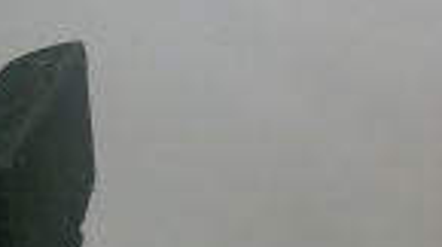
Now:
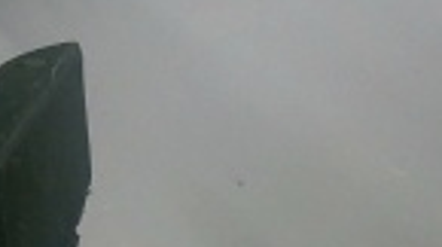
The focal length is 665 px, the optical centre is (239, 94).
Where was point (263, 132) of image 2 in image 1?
hidden
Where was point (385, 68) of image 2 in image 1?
[154, 85]
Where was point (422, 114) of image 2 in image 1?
[184, 118]
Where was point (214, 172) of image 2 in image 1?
hidden
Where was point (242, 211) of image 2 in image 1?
hidden
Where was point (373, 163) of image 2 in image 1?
[143, 163]
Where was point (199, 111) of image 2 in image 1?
out of view
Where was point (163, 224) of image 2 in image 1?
out of view
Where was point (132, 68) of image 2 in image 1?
out of view
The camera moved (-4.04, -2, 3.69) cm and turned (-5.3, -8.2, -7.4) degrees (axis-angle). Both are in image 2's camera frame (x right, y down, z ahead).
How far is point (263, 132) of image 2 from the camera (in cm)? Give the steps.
Match in image 1: hidden, so can't triangulate
Depth by eye ≈ 20.0 cm
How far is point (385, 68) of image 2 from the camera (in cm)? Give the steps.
Match in image 1: (154, 85)
Lens distortion: small
Without the rotation = (154, 85) rotated by (5.3, 8.2, 7.4) degrees = (255, 19)
Disparity in x = 255 − 385 = -130 px
Pixels from centre = 255 − 239 = 16 px
Depth = (focal length × move right − pixels from centre × move ahead) ÷ disparity = (665 × (-4.04) − 16 × 3.69) ÷ (-130) = (-2686.6 − 59.04) ÷ (-130) = -2745.64 ÷ (-130) = 21.1 cm
